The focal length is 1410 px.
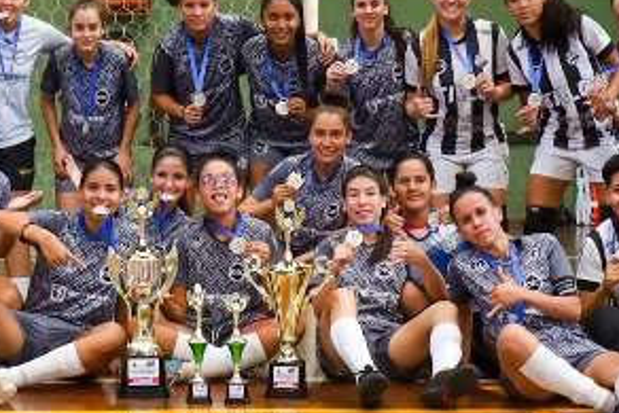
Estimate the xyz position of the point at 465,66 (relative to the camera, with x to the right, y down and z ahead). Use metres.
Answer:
(0.69, -0.62, 6.21)

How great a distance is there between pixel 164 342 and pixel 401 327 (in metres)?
0.94

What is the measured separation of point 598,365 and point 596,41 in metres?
1.76

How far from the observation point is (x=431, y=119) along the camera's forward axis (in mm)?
6245

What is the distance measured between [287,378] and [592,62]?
198cm

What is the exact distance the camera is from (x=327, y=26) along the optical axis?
13831mm

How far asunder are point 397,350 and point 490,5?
9.30 meters

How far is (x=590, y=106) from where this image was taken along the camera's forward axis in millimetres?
6045

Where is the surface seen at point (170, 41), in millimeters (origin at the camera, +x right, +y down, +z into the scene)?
(-643, -765, 6468)

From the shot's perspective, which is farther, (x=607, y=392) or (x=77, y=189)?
(x=77, y=189)

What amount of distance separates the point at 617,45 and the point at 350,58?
116cm

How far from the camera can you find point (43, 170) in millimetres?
12748

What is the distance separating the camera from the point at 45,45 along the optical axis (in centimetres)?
655

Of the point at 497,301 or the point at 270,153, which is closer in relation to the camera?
the point at 497,301

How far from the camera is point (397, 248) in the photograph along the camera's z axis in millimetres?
5256

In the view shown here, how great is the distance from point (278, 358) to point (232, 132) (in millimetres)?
1494

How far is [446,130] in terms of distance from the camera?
6.24 metres

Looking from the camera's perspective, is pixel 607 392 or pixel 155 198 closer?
pixel 607 392

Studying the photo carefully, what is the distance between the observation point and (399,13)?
1419 cm

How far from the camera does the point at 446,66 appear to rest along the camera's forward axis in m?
6.19

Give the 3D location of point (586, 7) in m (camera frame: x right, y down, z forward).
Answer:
(2.85, -2.05, 14.50)
